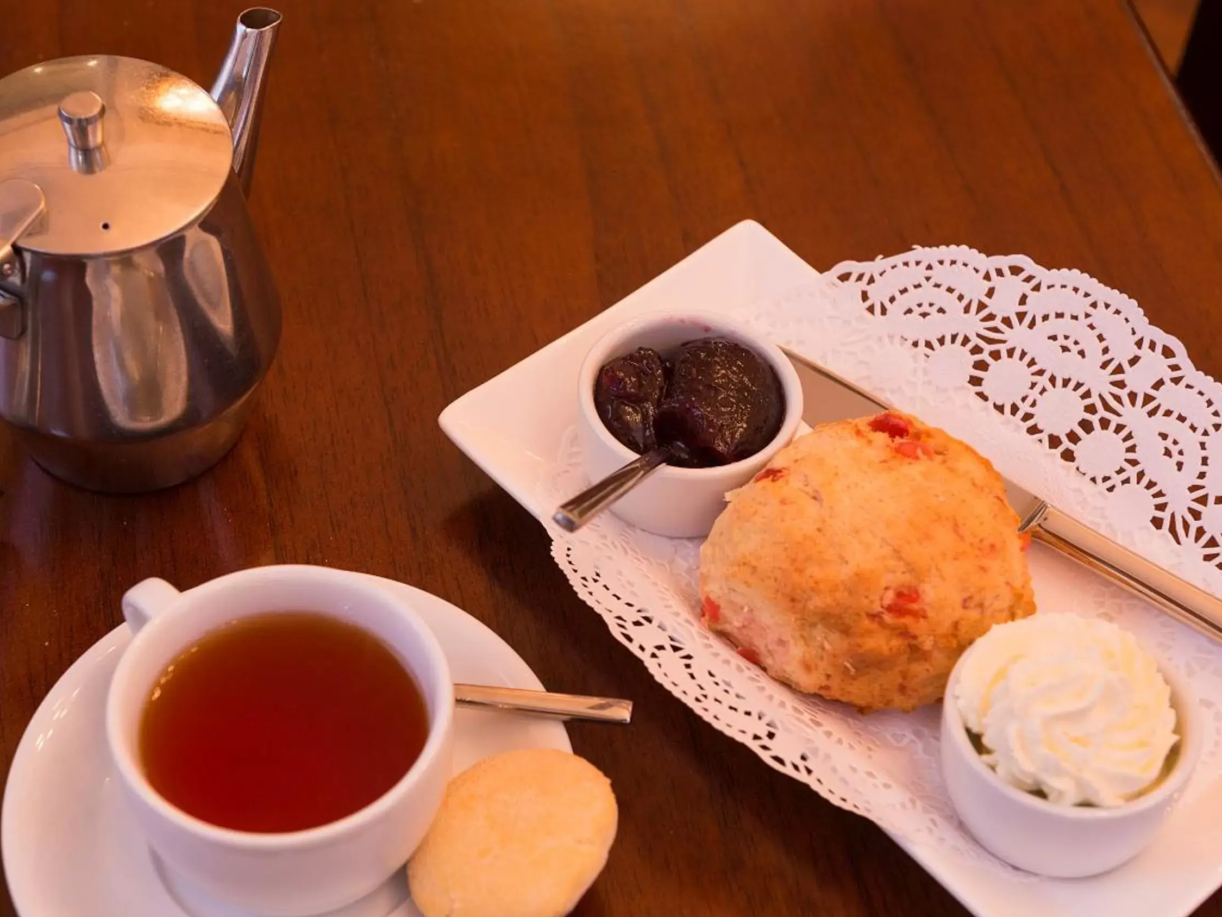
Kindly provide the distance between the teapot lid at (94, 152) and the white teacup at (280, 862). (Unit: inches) approx. 7.6 inches
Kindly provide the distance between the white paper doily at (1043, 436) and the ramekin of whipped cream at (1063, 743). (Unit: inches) approx. 5.6 inches
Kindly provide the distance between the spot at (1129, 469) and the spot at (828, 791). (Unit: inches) approx. 6.0 inches
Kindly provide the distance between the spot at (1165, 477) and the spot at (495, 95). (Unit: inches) approx. 10.9 inches
